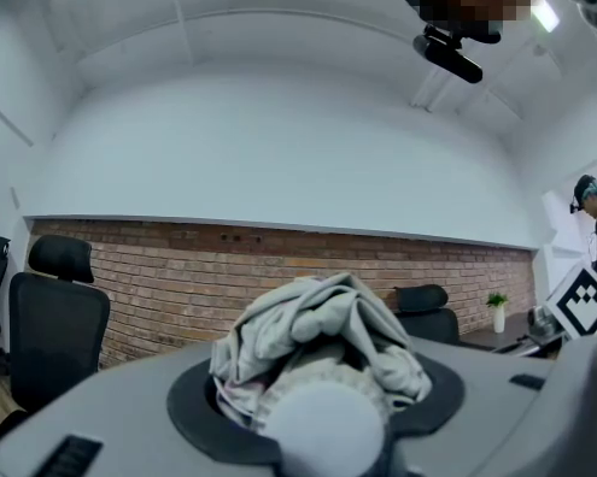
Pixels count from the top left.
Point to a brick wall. (x=170, y=293)
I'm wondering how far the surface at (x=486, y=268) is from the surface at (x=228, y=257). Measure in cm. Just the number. 203.8
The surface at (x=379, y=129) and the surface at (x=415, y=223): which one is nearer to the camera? surface at (x=415, y=223)
